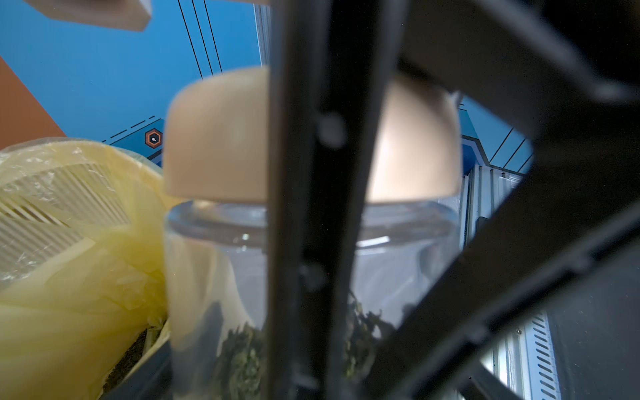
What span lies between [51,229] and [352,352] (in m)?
0.306

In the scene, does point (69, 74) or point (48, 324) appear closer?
point (48, 324)

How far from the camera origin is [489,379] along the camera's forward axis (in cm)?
5.7

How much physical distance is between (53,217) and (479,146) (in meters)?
0.838

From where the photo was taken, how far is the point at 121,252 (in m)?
0.274

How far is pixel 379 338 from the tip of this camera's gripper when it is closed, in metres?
0.029

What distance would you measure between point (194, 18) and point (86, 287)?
0.574m

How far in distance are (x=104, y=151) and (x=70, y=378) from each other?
266 mm

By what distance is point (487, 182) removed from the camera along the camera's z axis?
613mm

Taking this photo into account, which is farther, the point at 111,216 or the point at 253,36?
the point at 253,36

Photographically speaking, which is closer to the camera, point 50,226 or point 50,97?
point 50,226

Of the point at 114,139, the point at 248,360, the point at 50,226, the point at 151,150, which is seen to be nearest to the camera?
the point at 248,360

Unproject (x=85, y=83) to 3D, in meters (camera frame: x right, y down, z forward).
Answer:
(-0.417, -0.195, 0.409)

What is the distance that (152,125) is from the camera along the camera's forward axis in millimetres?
534

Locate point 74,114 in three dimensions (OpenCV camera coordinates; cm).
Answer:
(-43.8, -14.1, 40.9)

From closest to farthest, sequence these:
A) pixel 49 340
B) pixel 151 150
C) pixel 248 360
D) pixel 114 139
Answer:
pixel 248 360 < pixel 49 340 < pixel 114 139 < pixel 151 150

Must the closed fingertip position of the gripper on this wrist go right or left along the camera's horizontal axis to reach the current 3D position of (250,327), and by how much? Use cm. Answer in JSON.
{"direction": "left", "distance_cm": 1.9}

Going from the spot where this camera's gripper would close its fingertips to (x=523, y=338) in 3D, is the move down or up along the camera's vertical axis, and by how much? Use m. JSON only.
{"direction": "down", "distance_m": 0.171}

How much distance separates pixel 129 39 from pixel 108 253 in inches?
16.46

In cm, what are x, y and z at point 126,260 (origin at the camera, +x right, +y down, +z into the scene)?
(-23.5, 7.6, 28.2)

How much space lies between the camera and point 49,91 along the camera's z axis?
37.4 cm

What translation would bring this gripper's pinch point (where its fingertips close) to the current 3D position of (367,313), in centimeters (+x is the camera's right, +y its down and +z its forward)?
(2.9, 0.7, 2.3)

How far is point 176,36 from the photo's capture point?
0.516m

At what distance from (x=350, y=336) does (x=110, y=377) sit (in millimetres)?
411

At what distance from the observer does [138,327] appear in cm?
33.0

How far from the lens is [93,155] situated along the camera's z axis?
208 mm

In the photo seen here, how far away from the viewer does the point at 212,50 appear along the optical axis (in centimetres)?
60.4
